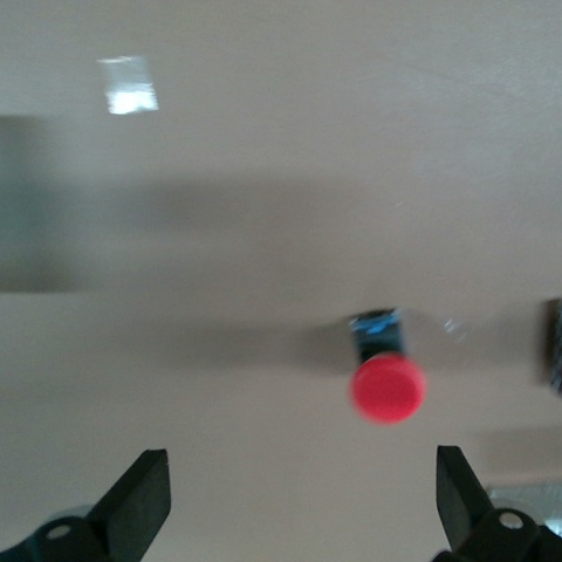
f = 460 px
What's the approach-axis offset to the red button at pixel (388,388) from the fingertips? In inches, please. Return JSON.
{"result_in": 2.6}
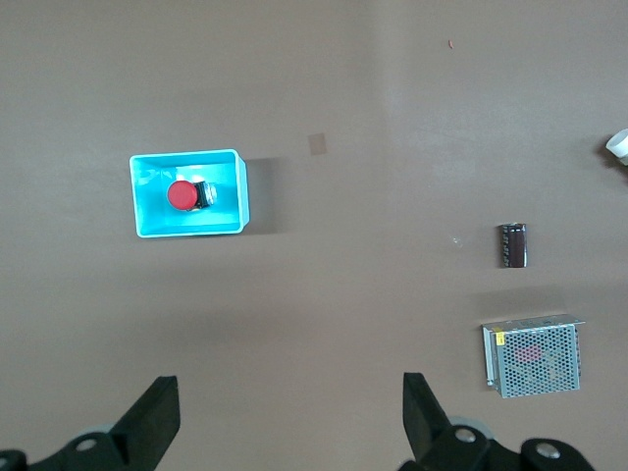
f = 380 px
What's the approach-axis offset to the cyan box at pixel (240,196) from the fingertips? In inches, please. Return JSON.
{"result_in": 13.4}
